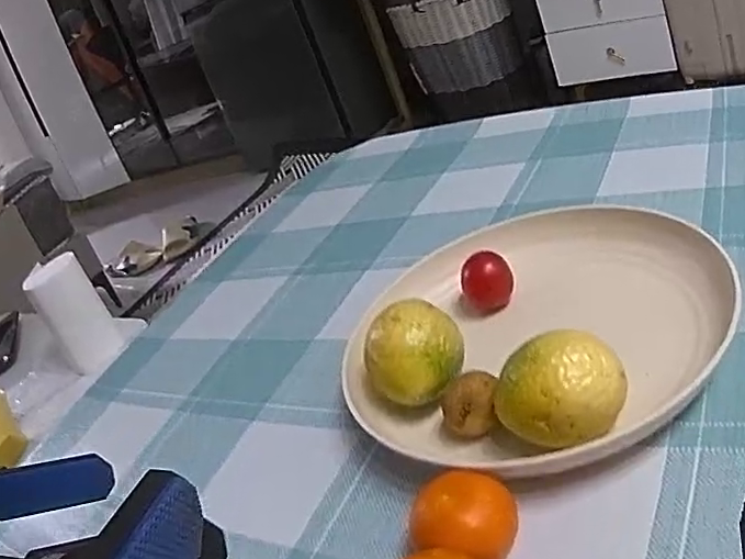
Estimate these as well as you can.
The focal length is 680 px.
Suppose scene points in front of the lens get negative z values. Which object's z is the minimum of the two, the large yellow-green fruit @ <564, 382> or the paper roll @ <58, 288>?
=> the paper roll
Panning which way, right or left, would be sensible if you want the paper roll centred in the shot?
=> left
If a person has spotted the paper roll, is looking leftward in the picture the right advice for finding the large yellow-green fruit @ <564, 382>?
=> no
Would it be incorrect to say the large yellow-green fruit @ <564, 382> sits farther from the lens than the paper roll?
=> yes
Suppose the robot wants the plate @ <638, 278> dead centre in its view. Should it rotate the camera right or left?
=> right
Hit the large yellow-green fruit @ <564, 382> sideways toward the farthest side edge of the frame. Which way is that, left or right?
=> left
